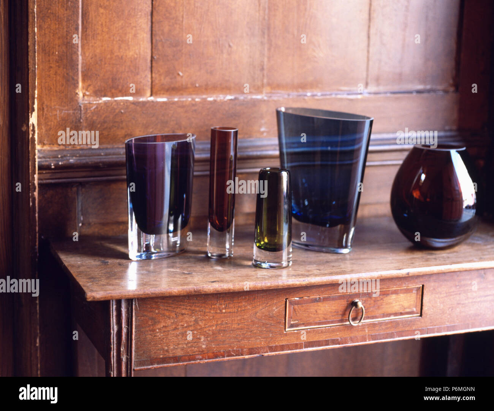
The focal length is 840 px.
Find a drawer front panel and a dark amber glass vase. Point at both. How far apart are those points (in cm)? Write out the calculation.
Drawer front panel: pixel (343, 305), depth ≈ 136.7 cm
Dark amber glass vase: pixel (222, 192), depth ≈ 140.5 cm
Difference across the image ≈ 27.2 cm
Depth difference = 140.5 − 136.7 = 3.8 cm
Distance = √(difference across the image² + depth difference²) = √(27.2² + 3.8²) = 27.5 cm
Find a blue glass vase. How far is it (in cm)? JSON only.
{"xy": [323, 173], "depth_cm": 143.6}
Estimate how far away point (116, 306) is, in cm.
125.6
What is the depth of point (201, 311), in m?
1.30
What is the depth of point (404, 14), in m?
1.64
